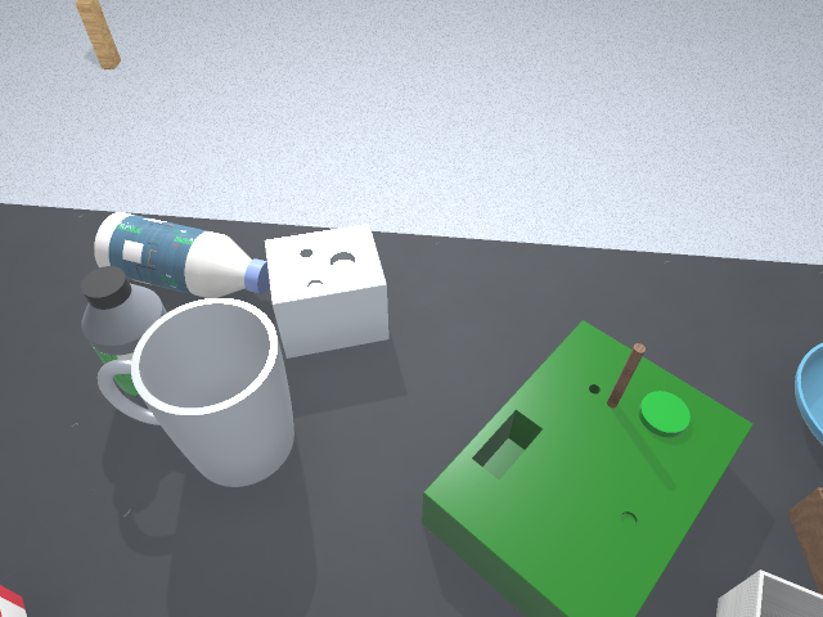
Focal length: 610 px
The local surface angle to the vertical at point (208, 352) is 3°.
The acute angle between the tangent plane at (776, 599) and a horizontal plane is 90°.
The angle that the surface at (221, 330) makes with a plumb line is 1°.
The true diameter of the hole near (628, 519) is 1.0 cm.
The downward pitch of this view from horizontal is 50°.
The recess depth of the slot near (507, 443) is 4.4 cm.
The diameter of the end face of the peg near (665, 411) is 3.4 cm.
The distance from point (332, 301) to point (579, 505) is 24.0 cm.
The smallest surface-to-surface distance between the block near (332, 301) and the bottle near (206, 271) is 0.5 cm.
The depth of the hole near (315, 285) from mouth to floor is 0.4 cm.
